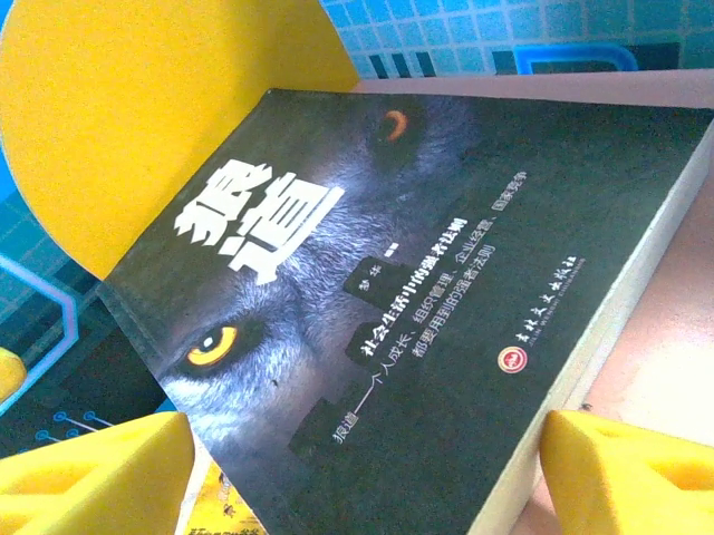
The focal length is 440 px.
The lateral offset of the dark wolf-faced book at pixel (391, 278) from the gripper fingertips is 0.3 inches right.
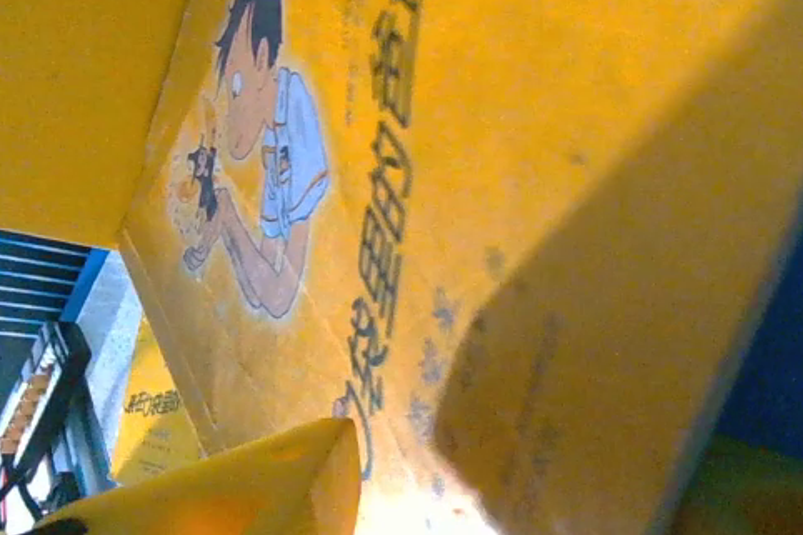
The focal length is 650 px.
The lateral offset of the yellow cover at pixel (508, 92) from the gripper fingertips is 0.1 inches right.
